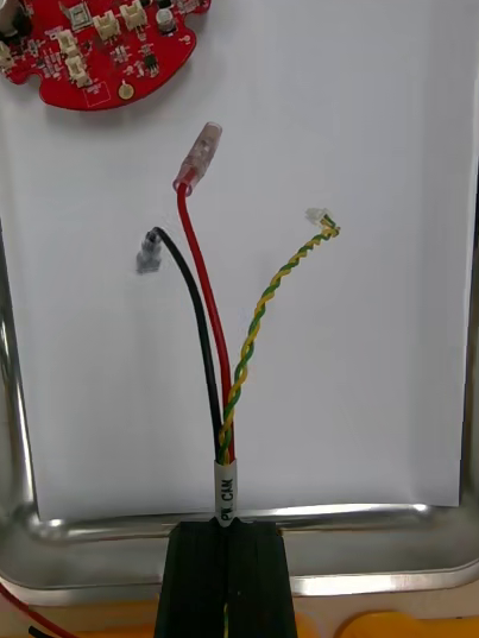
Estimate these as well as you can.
Which is nearest the camera out of the spot at pixel <428, 466> and the spot at pixel <371, 179>?
Answer:
the spot at pixel <371, 179>
What's nearer the camera in this picture, the spot at pixel <454, 171> or the spot at pixel <144, 515>?
Answer:
the spot at pixel <454, 171>
Estimate how far from the lens the spot at pixel <367, 141> is.
Answer:
approx. 0.200 metres
How far does the spot at pixel <144, 515> sit from the spot at pixel <252, 267>?
Answer:
approx. 0.137 metres
How far is the spot at pixel <252, 267> from where the picture was taken?
Answer:
approx. 0.211 metres
What's the distance to the spot at pixel <70, 349> from the camera position?
Answer:
approx. 0.216 metres
How far would I have to move to get from the spot at pixel <371, 179> to the spot at pixel <367, 141> in a straight line?
Answer:
approx. 0.016 metres
